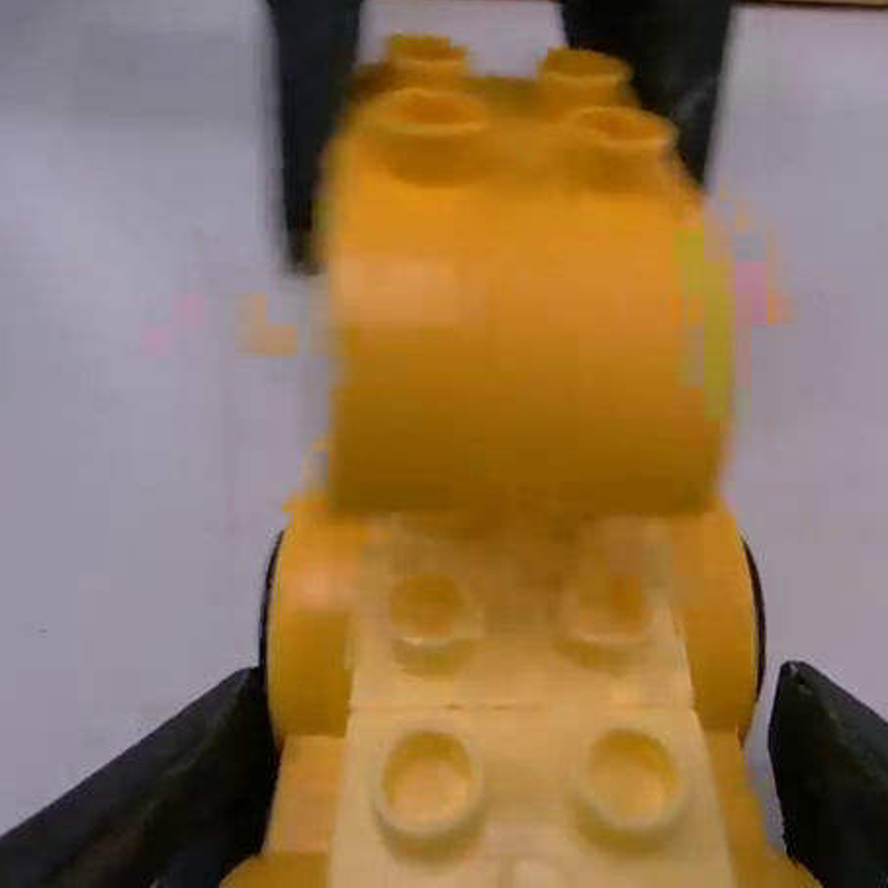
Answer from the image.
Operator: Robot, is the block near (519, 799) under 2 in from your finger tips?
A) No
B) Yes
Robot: B
